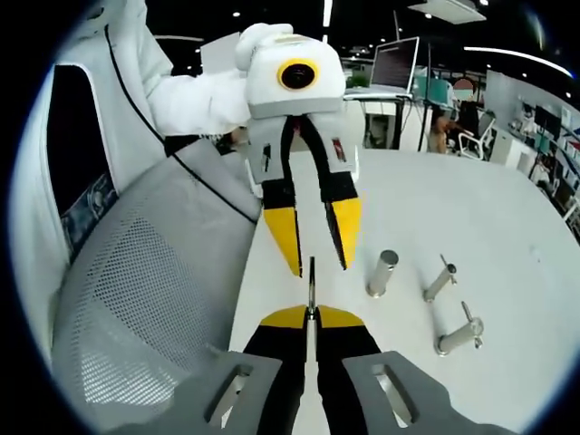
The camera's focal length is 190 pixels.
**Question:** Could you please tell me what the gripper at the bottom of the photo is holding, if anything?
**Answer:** A thin metal pin

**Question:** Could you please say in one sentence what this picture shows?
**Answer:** Two robot grippers with yellow-tipped fingers face each other over a white table with metal cylindrical parts on it.

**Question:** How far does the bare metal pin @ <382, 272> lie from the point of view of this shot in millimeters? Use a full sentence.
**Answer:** From the lens, the bare metal pin @ <382, 272> is about 170 mm away.

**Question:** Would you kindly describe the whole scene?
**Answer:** A wrist camera looks past its own gripper towards a second, white robot arm above a white tabletop. Several small metal cylinders stand or lie on the right side of the table, some with a thin rod through them. Behind it is an office-like room with desks, a monitor, chairs and ceiling lights.

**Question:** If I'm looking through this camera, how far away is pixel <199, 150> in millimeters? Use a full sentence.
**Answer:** The distance between the lens and pixel <199, 150> is 250 mm.

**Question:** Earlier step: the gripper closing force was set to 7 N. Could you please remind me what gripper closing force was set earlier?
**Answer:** 7 N

